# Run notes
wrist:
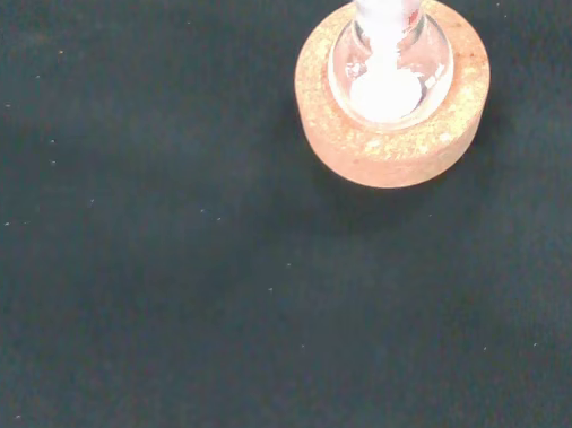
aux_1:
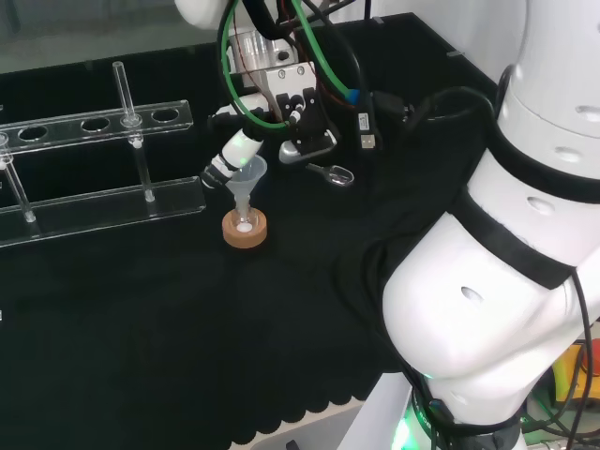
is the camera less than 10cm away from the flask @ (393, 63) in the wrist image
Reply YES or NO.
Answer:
NO
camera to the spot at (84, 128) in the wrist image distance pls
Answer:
It's about 32.8cm away.
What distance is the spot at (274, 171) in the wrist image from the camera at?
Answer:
Roughly 30.8cm.
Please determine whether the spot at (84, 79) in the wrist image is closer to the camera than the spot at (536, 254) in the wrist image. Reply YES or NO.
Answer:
NO
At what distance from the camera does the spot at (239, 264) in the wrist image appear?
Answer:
29.5cm or so.
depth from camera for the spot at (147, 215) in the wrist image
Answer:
The depth is 30.8cm.
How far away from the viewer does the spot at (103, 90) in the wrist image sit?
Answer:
33.4cm or so.
